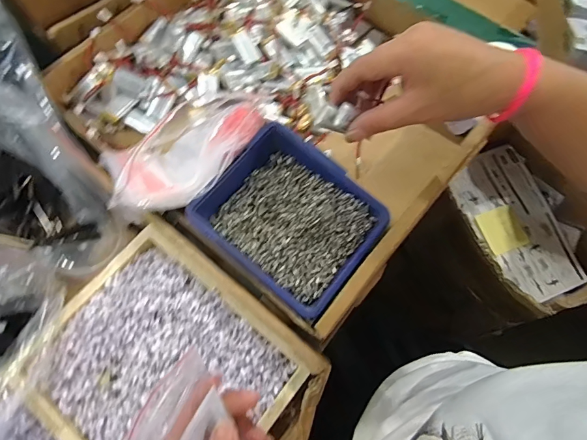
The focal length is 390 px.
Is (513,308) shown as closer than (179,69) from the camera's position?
No

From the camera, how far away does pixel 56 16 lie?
1.344 ft

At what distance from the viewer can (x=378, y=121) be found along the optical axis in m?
0.290

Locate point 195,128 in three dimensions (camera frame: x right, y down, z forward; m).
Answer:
(-0.102, -0.095, 0.404)

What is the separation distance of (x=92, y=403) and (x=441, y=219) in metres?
0.491

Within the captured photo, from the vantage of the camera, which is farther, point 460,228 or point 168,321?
point 460,228

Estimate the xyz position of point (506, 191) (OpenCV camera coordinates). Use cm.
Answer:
(39.4, -5.4, 72.5)

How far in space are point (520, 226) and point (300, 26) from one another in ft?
1.742

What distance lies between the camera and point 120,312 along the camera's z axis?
33.2cm

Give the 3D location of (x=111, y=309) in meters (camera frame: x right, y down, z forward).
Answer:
(-0.155, 0.076, 0.331)

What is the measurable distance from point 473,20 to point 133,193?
474 mm

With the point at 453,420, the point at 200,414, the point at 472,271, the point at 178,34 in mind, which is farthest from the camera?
the point at 472,271

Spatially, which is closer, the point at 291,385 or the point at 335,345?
the point at 291,385

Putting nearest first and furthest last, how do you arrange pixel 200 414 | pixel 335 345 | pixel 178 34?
pixel 200 414, pixel 178 34, pixel 335 345

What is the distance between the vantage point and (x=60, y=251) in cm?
34.9

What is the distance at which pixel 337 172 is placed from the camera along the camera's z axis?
34.9 cm

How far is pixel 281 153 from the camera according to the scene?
1.236 ft

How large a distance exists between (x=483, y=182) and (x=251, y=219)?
0.547 metres

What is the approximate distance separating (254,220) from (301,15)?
0.260m

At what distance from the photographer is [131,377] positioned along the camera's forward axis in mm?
327

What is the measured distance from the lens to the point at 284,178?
36.7cm

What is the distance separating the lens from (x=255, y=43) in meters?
0.425

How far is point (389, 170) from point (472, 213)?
0.352m
